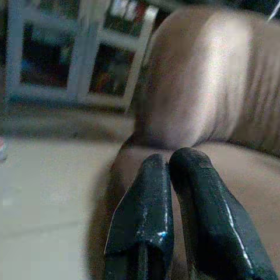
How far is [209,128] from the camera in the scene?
598mm

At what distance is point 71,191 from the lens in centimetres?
85.5

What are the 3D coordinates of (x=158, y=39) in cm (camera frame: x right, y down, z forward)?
(3.8, -20.3, 47.4)

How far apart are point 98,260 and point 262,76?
2.248 ft

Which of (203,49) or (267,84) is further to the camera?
(267,84)

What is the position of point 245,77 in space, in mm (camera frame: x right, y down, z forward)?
(288, -171, 626)

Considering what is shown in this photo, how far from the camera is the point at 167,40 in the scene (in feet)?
1.512

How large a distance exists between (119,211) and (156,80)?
0.409m

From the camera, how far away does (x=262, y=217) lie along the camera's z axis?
351 mm

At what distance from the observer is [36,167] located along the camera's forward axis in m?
0.908

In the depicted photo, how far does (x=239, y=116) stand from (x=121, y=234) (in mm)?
660

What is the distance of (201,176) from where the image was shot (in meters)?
0.071

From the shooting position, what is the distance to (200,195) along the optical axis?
64 mm

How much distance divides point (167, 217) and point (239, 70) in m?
0.635

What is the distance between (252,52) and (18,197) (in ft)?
2.742

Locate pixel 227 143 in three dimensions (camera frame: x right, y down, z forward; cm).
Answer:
(25.7, 1.0, 67.8)

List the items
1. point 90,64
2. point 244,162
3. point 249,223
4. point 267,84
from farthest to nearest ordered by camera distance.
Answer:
point 90,64 → point 267,84 → point 244,162 → point 249,223

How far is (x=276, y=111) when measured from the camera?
2.141ft

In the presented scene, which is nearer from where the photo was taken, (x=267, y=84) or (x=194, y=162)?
(x=194, y=162)

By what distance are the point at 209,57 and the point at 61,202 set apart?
642 mm

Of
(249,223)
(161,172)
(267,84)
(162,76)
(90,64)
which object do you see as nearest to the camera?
(249,223)

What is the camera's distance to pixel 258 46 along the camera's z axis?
2.099 feet

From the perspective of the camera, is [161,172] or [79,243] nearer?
[161,172]
